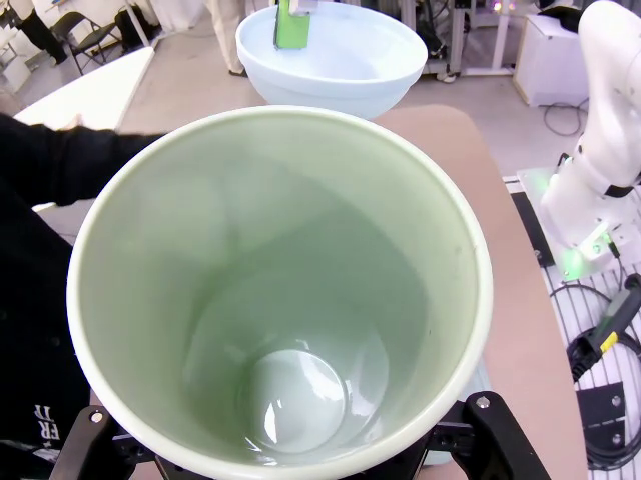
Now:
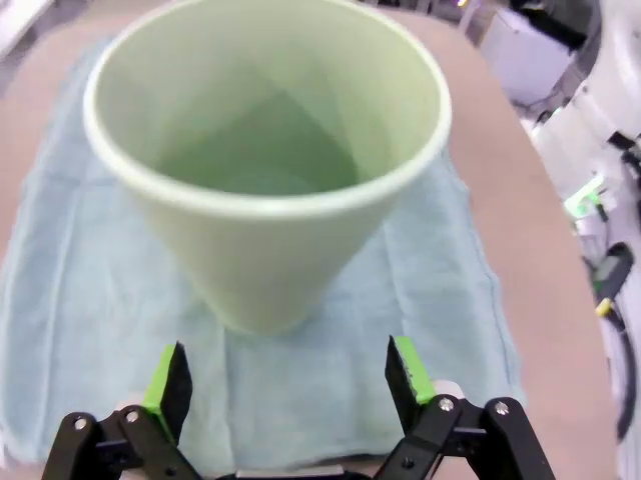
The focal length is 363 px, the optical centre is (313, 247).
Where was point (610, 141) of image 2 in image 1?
[607, 194]
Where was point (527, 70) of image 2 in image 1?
[568, 72]
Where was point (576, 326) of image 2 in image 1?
[545, 379]
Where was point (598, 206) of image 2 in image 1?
[610, 244]
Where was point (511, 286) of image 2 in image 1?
[487, 357]
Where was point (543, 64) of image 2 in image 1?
[581, 63]
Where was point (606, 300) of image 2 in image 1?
[614, 333]
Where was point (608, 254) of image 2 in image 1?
[624, 285]
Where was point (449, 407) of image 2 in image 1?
on the gripper
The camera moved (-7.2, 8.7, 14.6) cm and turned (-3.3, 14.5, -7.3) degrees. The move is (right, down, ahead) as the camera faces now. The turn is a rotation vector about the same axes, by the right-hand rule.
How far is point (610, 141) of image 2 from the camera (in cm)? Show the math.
Match in image 1: (607, 194)
Lens distortion: too large to triangulate
Depth by eye ≈ 35.8 cm
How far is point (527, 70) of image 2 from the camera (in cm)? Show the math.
Match in image 1: (568, 72)
Lens distortion: too large to triangulate
Depth by eye ≈ 156.9 cm
